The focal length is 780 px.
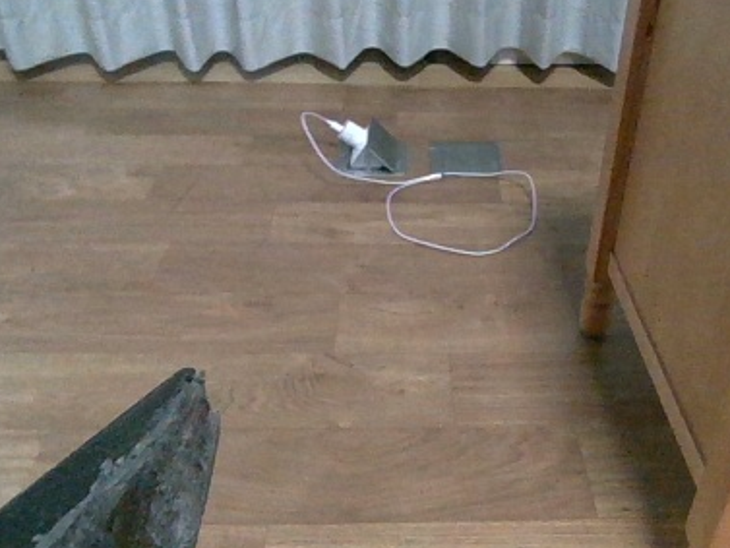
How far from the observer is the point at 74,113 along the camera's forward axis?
156.8cm

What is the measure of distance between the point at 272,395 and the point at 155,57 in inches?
42.63

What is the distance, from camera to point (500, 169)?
4.383 feet

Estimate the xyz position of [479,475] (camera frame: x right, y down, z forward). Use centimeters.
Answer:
(11.7, 20.4, 78.5)

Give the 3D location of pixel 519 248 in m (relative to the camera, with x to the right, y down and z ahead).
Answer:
(0.230, -0.037, 1.125)

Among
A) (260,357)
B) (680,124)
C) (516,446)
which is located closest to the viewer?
(680,124)

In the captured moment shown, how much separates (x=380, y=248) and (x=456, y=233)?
122 mm

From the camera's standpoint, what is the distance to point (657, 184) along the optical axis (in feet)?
2.221

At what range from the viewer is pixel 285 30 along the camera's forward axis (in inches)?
64.91

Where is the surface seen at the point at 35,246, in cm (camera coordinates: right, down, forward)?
(-47.2, -4.0, 116.7)

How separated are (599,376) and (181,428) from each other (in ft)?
2.830

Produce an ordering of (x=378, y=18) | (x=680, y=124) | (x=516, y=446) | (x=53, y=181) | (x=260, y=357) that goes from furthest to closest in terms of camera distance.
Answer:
(x=378, y=18) → (x=53, y=181) → (x=260, y=357) → (x=516, y=446) → (x=680, y=124)

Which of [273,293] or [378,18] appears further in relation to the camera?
[378,18]

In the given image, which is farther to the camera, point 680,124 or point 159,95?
point 159,95

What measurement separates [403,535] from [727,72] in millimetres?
494

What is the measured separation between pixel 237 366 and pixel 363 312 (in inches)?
6.97

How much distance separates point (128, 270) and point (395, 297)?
377mm

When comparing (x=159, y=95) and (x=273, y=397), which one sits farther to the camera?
(x=159, y=95)

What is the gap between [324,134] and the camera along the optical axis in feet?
4.791

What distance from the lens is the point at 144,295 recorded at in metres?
1.059

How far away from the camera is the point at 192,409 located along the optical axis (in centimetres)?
9.4

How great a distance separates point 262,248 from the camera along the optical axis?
45.03 inches

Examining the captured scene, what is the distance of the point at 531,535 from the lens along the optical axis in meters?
0.721
